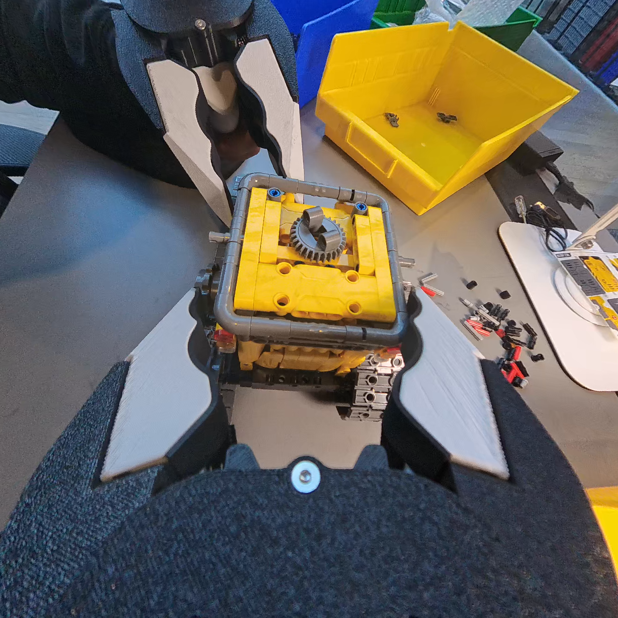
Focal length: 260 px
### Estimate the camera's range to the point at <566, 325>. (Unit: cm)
About 29.1 cm.

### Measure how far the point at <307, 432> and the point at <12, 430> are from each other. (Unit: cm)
About 19.2 cm.

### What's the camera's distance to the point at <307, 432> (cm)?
About 19.8 cm.

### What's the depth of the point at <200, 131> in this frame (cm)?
About 14.8 cm.

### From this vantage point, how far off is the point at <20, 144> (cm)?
About 34.9 cm.

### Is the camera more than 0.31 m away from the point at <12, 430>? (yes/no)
No.

